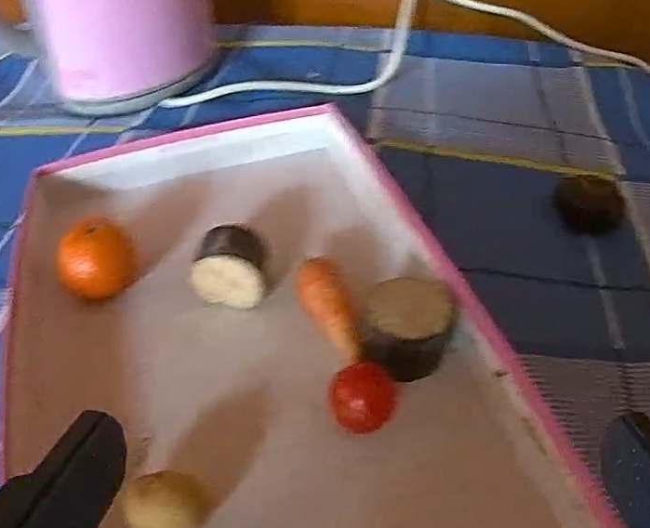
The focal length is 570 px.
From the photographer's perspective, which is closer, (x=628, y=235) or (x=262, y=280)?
(x=262, y=280)

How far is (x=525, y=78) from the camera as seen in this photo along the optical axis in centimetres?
44.7

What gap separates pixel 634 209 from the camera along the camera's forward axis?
1.069 ft

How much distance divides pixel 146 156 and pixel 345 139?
11.9cm

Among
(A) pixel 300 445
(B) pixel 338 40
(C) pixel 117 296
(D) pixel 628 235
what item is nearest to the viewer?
(A) pixel 300 445

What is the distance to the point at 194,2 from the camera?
1.316 ft

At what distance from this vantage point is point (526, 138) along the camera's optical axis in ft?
1.246

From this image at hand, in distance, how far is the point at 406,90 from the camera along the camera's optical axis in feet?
1.402

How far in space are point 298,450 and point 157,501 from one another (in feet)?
0.194

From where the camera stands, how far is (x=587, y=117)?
1.327 feet

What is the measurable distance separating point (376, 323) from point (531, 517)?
0.094 metres

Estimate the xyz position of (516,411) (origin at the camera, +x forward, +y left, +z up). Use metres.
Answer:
(0.198, -0.070, -0.055)

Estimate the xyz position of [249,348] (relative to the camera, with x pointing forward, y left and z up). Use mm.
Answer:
(245, 33, -36)

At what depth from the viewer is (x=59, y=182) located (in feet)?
1.031

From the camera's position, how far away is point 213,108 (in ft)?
1.336

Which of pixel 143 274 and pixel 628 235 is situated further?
pixel 628 235

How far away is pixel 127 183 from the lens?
0.331 meters

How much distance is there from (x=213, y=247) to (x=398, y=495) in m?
0.130

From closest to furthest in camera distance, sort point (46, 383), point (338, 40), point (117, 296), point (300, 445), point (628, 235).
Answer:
point (300, 445), point (46, 383), point (117, 296), point (628, 235), point (338, 40)

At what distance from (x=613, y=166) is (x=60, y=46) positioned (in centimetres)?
41.1

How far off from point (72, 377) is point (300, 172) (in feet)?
0.580

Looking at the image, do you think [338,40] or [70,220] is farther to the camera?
[338,40]

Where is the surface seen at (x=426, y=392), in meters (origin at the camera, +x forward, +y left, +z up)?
(0.225, -0.041, -0.052)
